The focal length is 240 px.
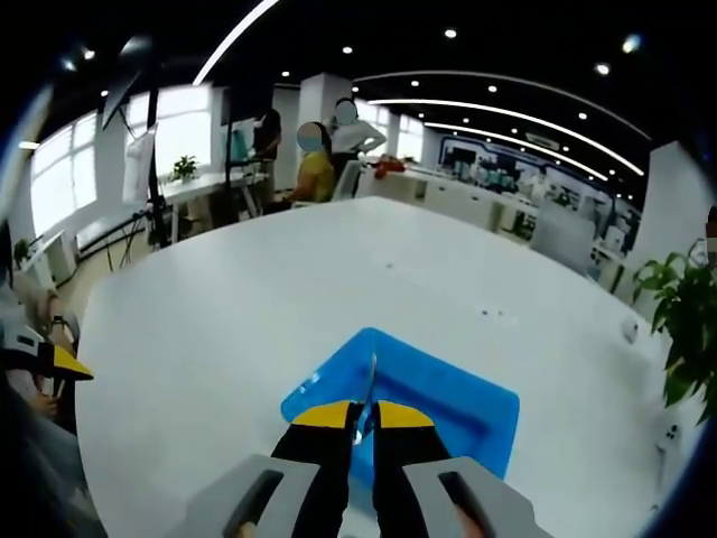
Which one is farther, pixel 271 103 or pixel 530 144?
pixel 530 144

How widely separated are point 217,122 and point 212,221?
2.47 meters

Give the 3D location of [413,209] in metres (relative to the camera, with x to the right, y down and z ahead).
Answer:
(0.215, -0.318, 0.915)

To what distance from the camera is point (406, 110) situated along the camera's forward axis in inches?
188.07

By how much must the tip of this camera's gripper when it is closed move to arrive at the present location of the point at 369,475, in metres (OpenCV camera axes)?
(0.002, 0.088, 0.019)

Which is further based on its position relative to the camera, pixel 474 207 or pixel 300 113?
pixel 300 113

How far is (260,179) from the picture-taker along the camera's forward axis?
195.1cm

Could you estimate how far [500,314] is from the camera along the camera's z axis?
0.35 m

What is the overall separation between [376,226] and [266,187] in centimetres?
189.5

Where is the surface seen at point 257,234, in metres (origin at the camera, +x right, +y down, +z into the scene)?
(-0.265, -0.133, 0.552)

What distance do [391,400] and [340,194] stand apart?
1.58 m

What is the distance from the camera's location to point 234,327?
275 mm

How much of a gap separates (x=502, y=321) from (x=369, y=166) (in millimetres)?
2950

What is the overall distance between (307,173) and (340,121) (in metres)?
0.85

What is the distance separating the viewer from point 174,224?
140.3cm

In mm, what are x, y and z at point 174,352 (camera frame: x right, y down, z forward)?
(-234, 82, 220)

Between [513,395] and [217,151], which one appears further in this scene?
[217,151]

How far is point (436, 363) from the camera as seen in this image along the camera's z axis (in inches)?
7.72

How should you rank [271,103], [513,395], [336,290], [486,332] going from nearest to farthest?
[513,395], [486,332], [336,290], [271,103]

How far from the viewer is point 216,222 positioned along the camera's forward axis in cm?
211.6

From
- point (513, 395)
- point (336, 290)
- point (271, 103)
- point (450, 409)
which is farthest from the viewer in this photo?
point (271, 103)

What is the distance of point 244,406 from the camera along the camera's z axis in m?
0.19

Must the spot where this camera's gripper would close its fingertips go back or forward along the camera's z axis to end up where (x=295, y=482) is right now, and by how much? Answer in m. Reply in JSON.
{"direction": "back", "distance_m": 0.082}

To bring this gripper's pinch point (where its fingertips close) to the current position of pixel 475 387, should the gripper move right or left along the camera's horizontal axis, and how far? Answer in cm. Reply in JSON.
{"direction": "right", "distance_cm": 9.8}

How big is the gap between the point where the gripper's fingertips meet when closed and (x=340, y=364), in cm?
7.8

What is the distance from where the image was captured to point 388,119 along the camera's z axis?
4.83 metres

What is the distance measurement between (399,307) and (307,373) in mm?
171
